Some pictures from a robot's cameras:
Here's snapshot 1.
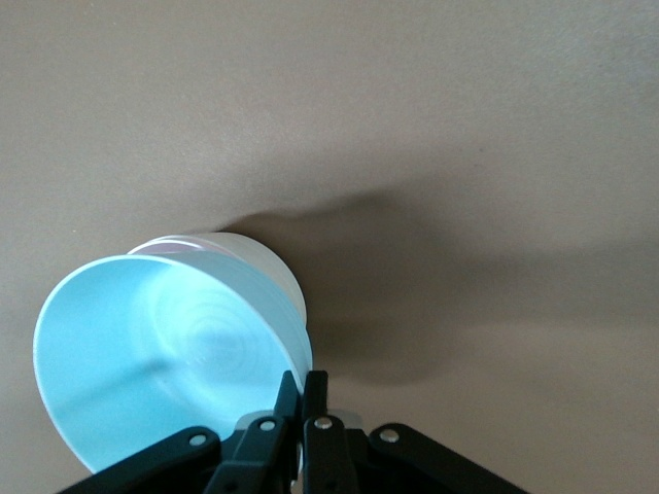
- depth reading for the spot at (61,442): 0.340m
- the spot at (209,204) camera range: 0.238m
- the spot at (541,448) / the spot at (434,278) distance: 0.117m
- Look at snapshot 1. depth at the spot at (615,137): 0.170m
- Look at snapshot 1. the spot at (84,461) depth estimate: 0.155m
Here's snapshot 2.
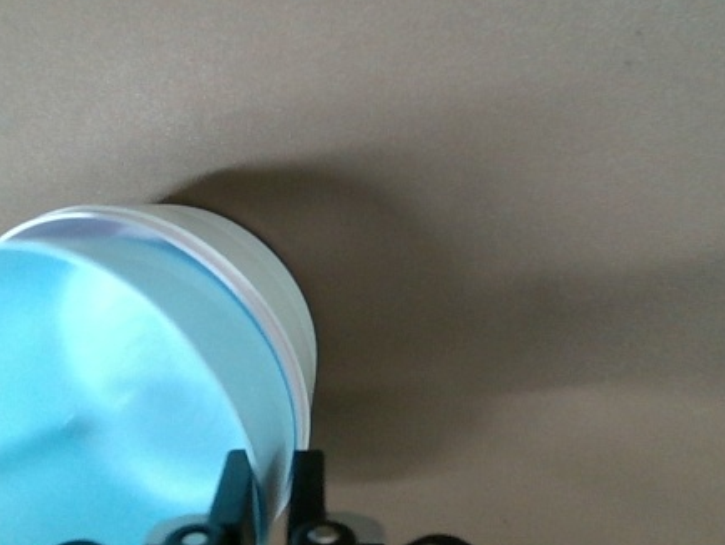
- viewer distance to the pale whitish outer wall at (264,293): 0.165m
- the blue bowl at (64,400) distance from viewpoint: 0.190m
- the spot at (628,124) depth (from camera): 0.179m
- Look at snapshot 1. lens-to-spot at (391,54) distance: 0.187m
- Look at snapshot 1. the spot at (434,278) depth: 0.212m
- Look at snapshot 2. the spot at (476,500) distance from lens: 0.226m
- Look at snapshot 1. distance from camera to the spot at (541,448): 0.224m
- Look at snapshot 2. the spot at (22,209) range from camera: 0.228m
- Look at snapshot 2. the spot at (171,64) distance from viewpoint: 0.200m
